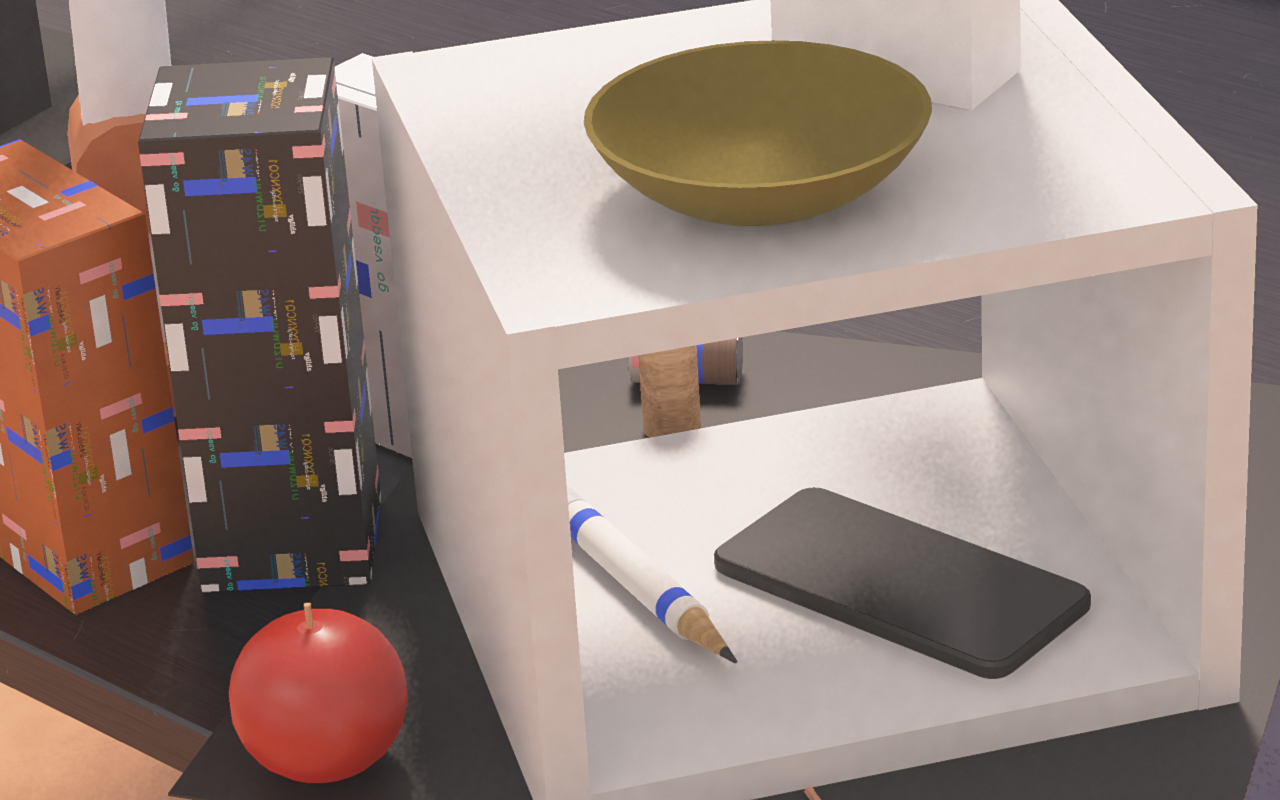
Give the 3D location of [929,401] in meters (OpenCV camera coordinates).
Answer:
(0.128, 0.001, 1.523)

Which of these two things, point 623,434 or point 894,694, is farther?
point 623,434

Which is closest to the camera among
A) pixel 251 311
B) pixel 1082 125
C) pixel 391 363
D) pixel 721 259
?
pixel 721 259

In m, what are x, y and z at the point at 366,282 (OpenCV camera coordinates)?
(-0.120, -0.051, 1.506)

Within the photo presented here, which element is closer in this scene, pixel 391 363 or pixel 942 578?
pixel 942 578

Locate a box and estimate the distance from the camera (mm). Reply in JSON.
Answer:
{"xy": [263, 322], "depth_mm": 1386}

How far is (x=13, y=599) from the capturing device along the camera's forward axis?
1.456 meters

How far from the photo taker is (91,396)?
1.406 m

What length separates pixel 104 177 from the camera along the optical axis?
1521 mm

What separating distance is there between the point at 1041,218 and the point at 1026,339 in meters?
0.237

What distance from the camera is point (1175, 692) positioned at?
1329 millimetres

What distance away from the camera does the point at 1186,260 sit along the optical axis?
1.264 metres

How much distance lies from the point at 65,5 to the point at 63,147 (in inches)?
8.76

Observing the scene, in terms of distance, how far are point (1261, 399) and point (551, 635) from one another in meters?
0.440

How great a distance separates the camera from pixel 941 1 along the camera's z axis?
1.300 m

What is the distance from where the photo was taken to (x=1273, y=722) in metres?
2.190

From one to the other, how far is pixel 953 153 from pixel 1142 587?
0.682ft

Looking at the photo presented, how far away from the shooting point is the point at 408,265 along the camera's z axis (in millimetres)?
1390
